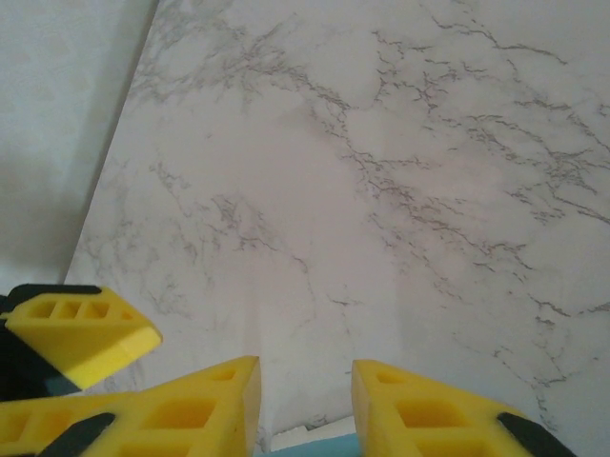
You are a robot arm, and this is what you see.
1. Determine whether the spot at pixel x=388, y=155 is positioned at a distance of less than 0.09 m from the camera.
No
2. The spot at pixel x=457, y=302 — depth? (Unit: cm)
Around 18.3 cm
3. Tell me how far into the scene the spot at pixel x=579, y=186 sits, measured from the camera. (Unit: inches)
Around 6.3 in
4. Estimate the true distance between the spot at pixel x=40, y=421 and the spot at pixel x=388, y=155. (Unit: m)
Around 0.206 m
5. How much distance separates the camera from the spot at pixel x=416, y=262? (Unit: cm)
Around 20.0 cm
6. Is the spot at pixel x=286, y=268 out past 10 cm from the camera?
Yes
